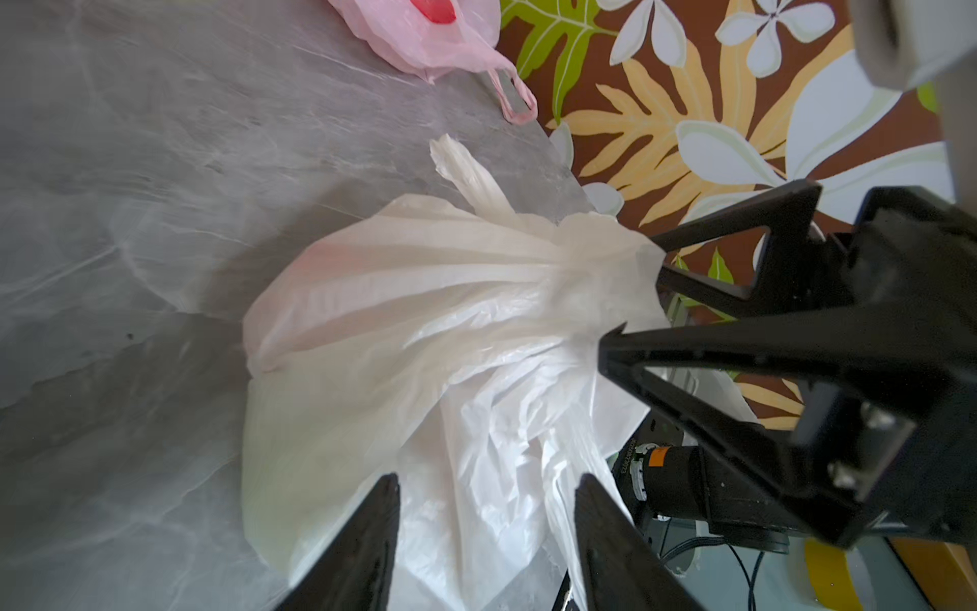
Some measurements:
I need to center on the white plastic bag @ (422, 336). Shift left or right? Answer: left
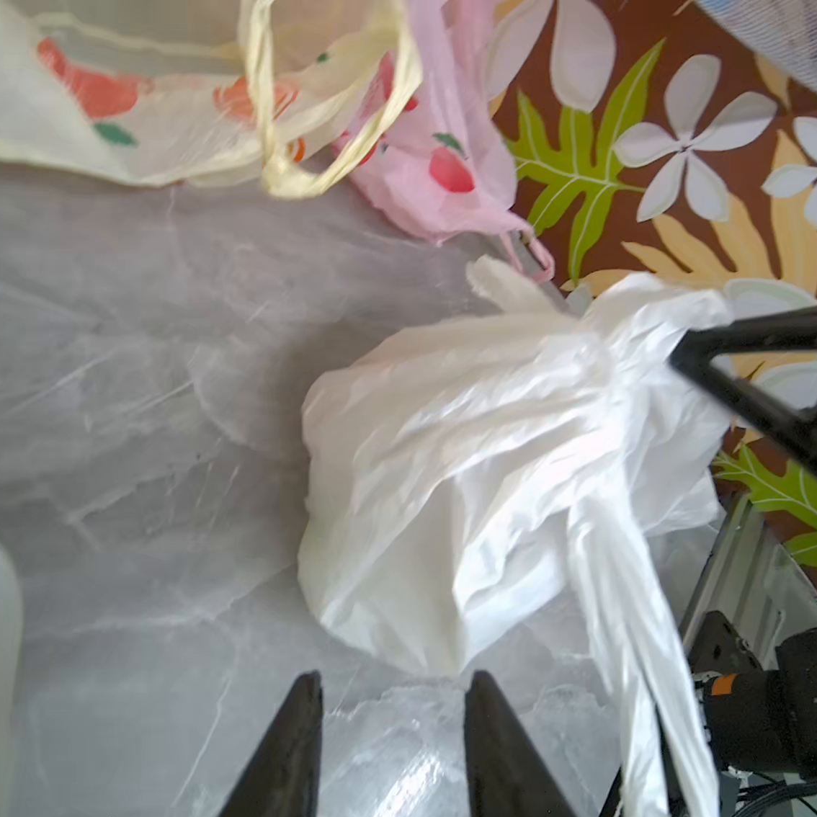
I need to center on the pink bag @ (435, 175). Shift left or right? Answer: right
